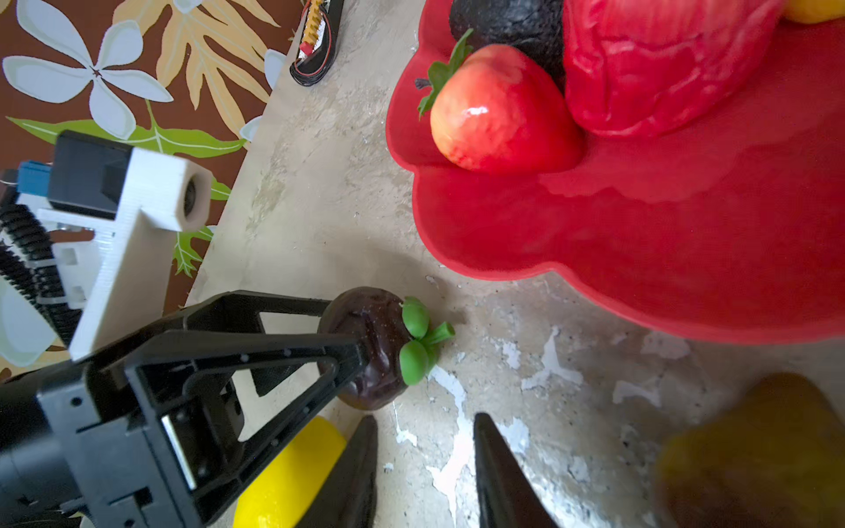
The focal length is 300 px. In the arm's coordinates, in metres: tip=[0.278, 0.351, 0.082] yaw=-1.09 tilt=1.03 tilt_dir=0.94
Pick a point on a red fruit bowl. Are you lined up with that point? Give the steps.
Red fruit bowl: pixel (691, 226)
Where the gripper would land if lowered vertically: (503, 420)
Error right in the image ≈ 0.089 m
Error up in the image ≈ 0.066 m
Image right, in the arm's axes = (cos(yaw), sin(yaw)) = (cos(-1.09), sin(-1.09)) = (0.462, -0.887)
Image up, in the arm's axes = (-sin(yaw), cos(yaw)) = (0.887, 0.462)
Move = error right * image right + error up * image up = 0.089 * (0.462, -0.887) + 0.066 * (0.887, 0.462) = (0.100, -0.048) m
Goal = tip + move = (0.278, 0.351) + (0.100, -0.048) = (0.378, 0.303) m
Distance to move = sqrt(0.100^2 + (-0.048)^2) = 0.111 m
Lined up (within 0.02 m)? 0.111 >= 0.02, so no
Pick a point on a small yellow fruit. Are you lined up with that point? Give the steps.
Small yellow fruit: pixel (274, 503)
Where the gripper would land if lowered vertically: (503, 420)
Error right in the image ≈ -0.100 m
Error up in the image ≈ -0.035 m
Image right, in the arm's axes = (cos(yaw), sin(yaw)) = (cos(-1.09), sin(-1.09)) = (0.462, -0.887)
Image up, in the arm's axes = (-sin(yaw), cos(yaw)) = (0.887, 0.462)
Move = error right * image right + error up * image up = -0.100 * (0.462, -0.887) + (-0.035) * (0.887, 0.462) = (-0.077, 0.073) m
Goal = tip + move = (0.278, 0.351) + (-0.077, 0.073) = (0.201, 0.424) m
Distance to move = sqrt((-0.077)^2 + 0.073^2) = 0.106 m
Lined up (within 0.02 m)? 0.106 >= 0.02, so no
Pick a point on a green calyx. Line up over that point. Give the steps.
Green calyx: pixel (441, 70)
Where the gripper would land if lowered vertically: (503, 420)
Error right in the image ≈ 0.013 m (measured parallel to the ground, though from here the point appears left of the landing spot)
Error up in the image ≈ 0.150 m
Image right, in the arm's axes = (cos(yaw), sin(yaw)) = (cos(-1.09), sin(-1.09)) = (0.462, -0.887)
Image up, in the arm's axes = (-sin(yaw), cos(yaw)) = (0.887, 0.462)
Move = error right * image right + error up * image up = 0.013 * (0.462, -0.887) + 0.150 * (0.887, 0.462) = (0.139, 0.058) m
Goal = tip + move = (0.278, 0.351) + (0.139, 0.058) = (0.417, 0.409) m
Distance to move = sqrt(0.139^2 + 0.058^2) = 0.151 m
Lined up to begin with (within 0.02 m)? 0.151 >= 0.02, so no
